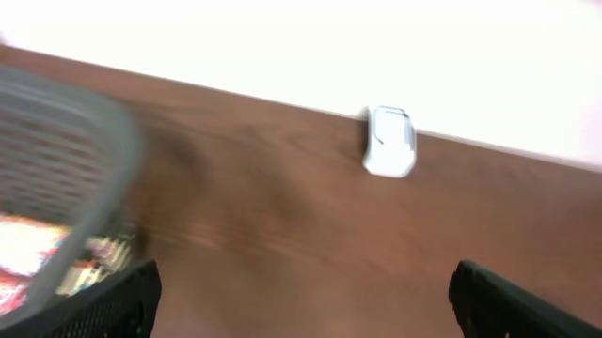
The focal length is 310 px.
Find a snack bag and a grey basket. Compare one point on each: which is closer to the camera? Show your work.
Snack bag: pixel (32, 238), depth ≈ 37.0 cm
Grey basket: pixel (70, 134), depth ≈ 26.9 cm
Depths: 26.9 < 37.0
Answer: grey basket
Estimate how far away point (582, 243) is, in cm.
65.6
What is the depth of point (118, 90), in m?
0.61
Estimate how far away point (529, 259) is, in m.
0.60
